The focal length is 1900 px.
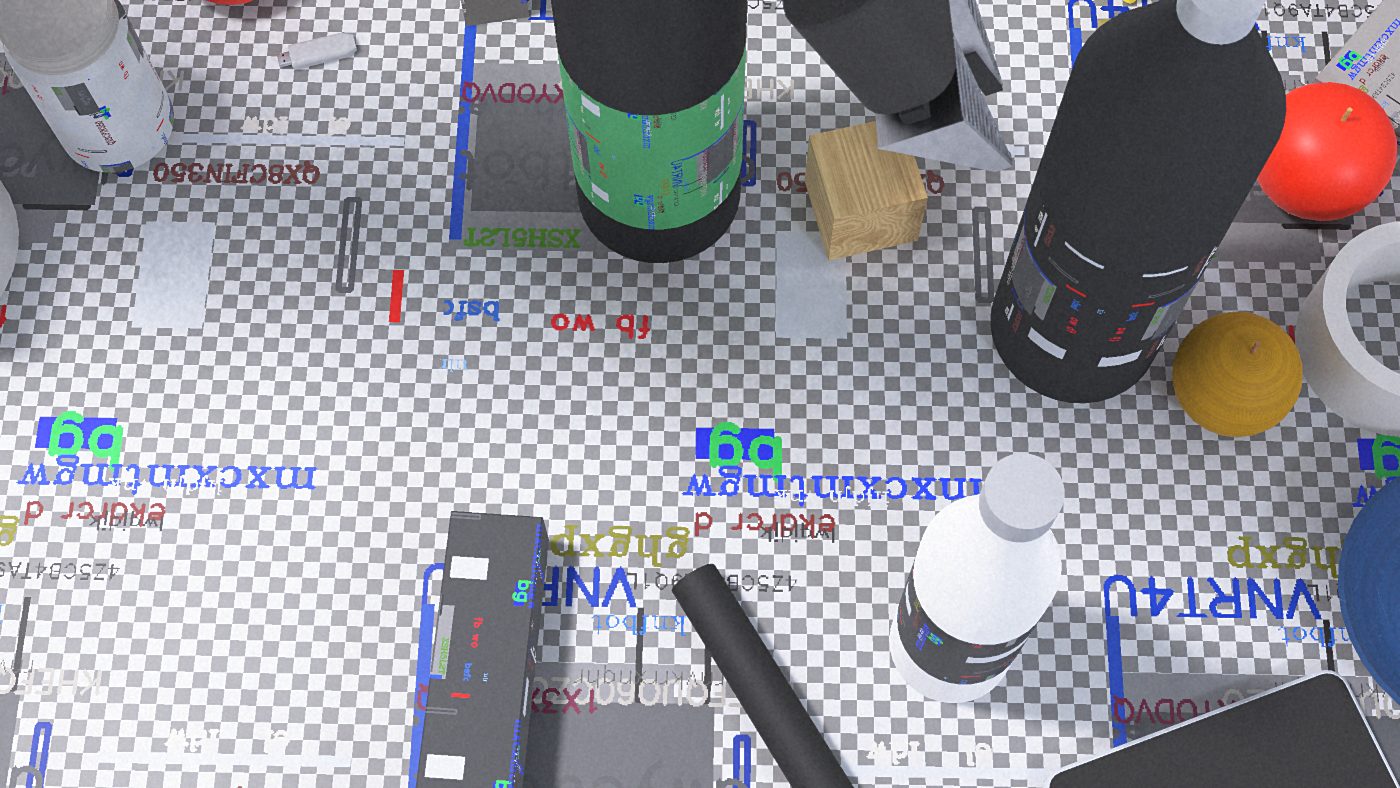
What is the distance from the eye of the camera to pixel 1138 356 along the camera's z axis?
3.037 feet

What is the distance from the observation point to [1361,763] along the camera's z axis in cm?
89.6

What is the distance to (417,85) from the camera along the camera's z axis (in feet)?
3.422

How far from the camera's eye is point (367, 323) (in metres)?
0.991

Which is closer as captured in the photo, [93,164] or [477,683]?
[477,683]

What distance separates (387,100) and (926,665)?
43.1cm

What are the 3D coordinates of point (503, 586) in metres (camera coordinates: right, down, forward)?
(-0.093, 0.091, 0.899)

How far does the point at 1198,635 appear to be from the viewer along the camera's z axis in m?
0.928

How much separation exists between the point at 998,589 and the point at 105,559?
1.486ft

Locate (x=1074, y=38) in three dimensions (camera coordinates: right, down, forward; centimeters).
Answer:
(20.8, -19.7, 105.3)

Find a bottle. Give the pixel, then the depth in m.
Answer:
(980, 583), 0.766 m

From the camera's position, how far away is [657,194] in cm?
93.0

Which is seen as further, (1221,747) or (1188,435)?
(1188,435)

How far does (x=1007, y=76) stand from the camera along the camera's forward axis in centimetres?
104.4

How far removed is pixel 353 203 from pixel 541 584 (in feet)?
0.791

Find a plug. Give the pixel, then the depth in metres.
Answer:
(318, 51), 1.043 metres

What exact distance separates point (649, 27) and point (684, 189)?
150 mm

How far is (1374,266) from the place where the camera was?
0.977 meters
